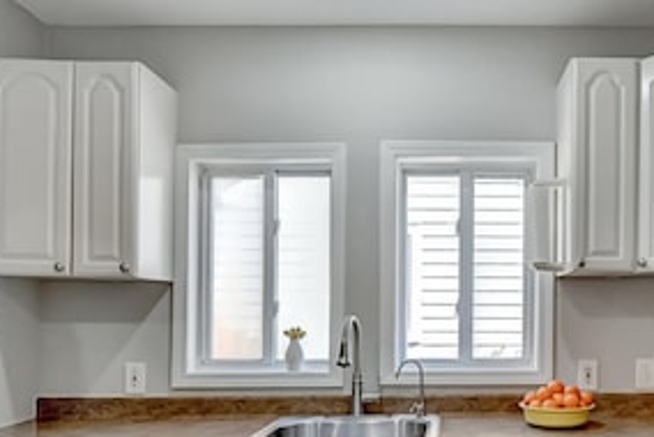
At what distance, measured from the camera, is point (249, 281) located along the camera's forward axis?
2.92 meters

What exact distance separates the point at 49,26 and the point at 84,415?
4.91 feet

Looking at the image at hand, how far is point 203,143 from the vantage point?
9.73ft

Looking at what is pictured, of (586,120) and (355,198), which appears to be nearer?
(586,120)

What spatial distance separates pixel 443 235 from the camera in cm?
280

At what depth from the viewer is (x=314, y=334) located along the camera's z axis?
9.29 feet

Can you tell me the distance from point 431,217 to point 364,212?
260 mm

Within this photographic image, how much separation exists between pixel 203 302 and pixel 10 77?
99 cm

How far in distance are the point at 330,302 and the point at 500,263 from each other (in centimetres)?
68

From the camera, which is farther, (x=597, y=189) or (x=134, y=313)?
(x=134, y=313)

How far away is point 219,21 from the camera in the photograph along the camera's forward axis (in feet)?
9.70

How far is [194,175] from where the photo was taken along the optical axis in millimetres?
2958

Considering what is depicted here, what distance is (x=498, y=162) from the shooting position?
2760 millimetres

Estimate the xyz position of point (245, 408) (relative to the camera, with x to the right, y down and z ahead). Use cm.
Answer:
(-30, 73, 276)

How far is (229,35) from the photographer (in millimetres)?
2998

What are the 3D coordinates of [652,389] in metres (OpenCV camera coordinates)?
(1.25, 0.65, 2.54)

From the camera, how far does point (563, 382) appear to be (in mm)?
2554

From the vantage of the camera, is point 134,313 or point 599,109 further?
point 134,313

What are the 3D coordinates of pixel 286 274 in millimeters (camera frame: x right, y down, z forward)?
(-144, 230, 2898)

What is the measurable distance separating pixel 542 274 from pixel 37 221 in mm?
1788

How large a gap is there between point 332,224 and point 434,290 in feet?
1.54
